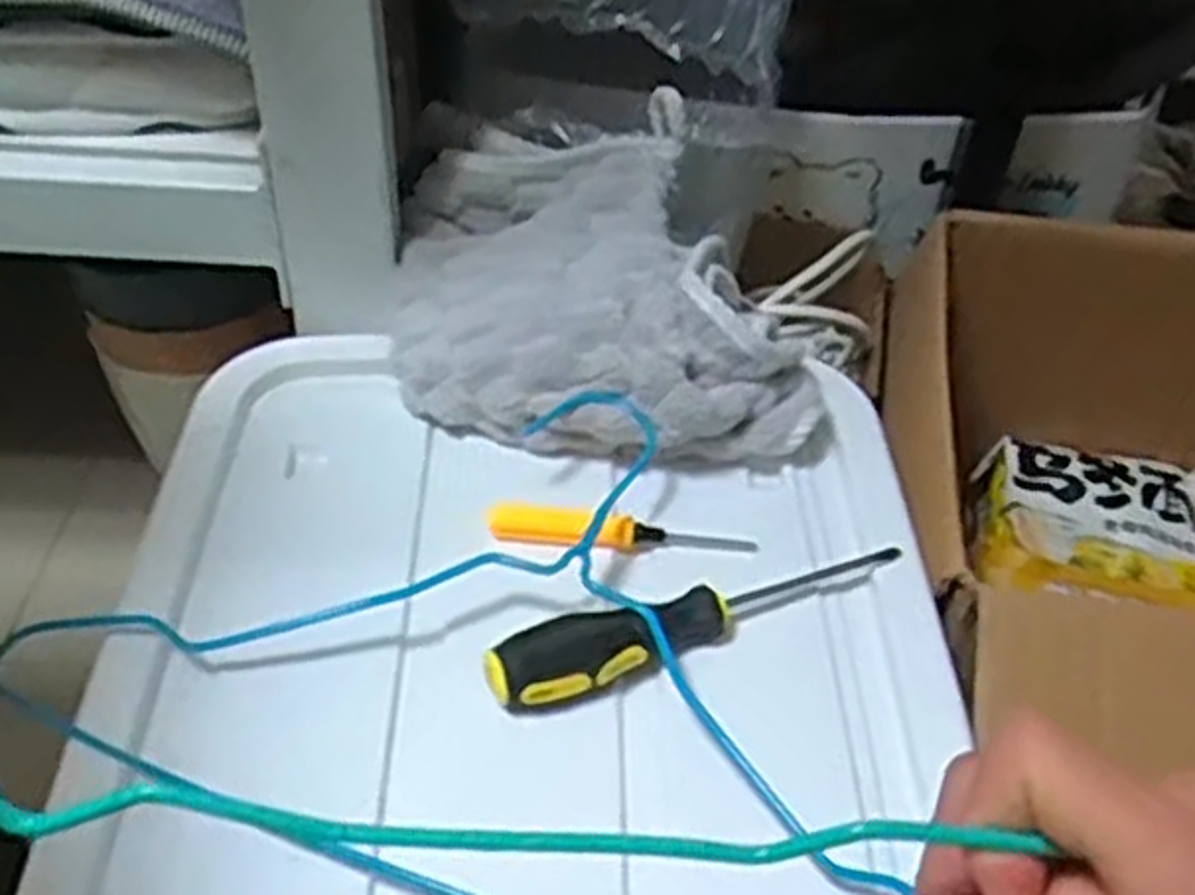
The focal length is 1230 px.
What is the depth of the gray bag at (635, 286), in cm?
66.4
